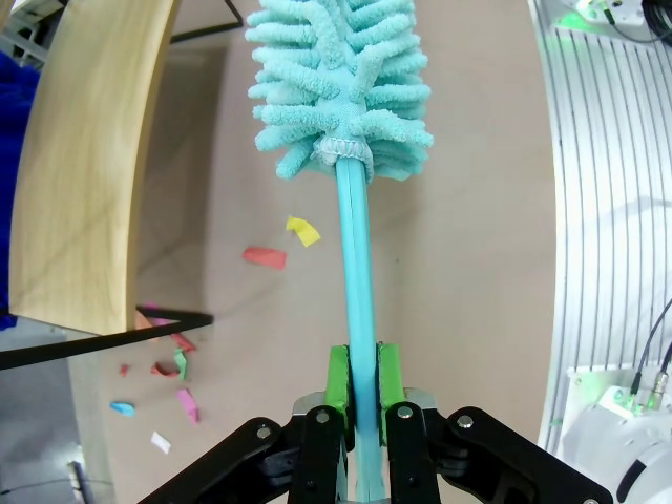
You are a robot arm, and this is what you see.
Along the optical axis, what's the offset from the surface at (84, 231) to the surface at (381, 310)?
4.7 inches

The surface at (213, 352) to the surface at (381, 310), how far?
8.2 inches

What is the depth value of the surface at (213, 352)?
17.2 inches

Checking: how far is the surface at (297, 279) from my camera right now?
16.7 inches

